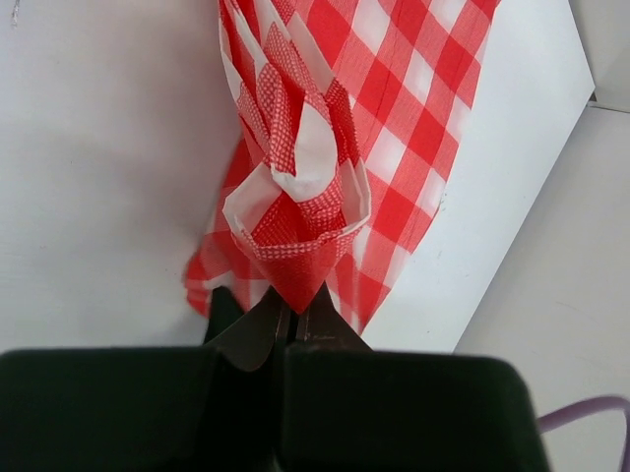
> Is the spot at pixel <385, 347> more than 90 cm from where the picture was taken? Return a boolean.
False
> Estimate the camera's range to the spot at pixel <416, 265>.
50.4 cm
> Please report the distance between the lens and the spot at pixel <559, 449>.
64.9 cm
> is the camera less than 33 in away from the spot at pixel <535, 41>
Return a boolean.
True
